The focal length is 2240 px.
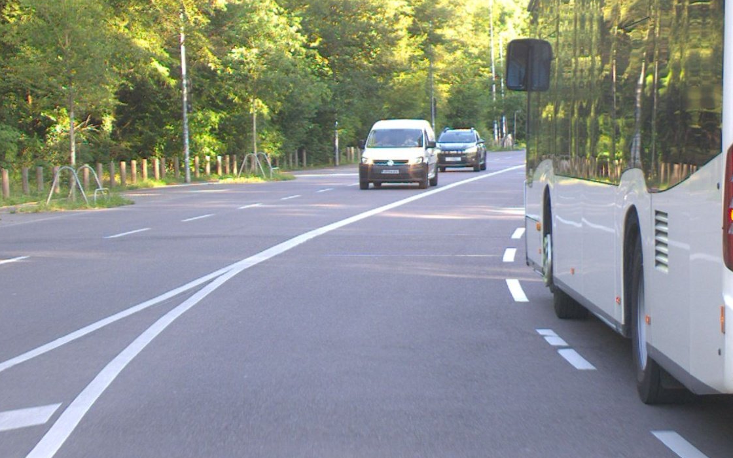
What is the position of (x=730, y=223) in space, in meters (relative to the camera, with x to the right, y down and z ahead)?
(1.54, -0.02, 9.44)

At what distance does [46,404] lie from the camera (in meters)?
13.1

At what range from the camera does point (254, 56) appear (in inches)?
2854

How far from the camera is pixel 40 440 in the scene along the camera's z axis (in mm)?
11405

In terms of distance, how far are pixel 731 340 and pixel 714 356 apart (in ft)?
1.66

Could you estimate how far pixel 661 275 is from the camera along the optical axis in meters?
12.0

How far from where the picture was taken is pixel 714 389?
9893 millimetres

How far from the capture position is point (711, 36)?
397 inches

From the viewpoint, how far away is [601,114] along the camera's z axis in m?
15.3

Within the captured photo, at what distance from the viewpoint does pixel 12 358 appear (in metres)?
15.6

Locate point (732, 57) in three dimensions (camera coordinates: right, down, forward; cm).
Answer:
(157, -73, 959)

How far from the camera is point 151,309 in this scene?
1972 cm

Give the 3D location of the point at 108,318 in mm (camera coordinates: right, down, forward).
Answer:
(-2164, 742, 18861)

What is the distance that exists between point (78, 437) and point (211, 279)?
12.1 m
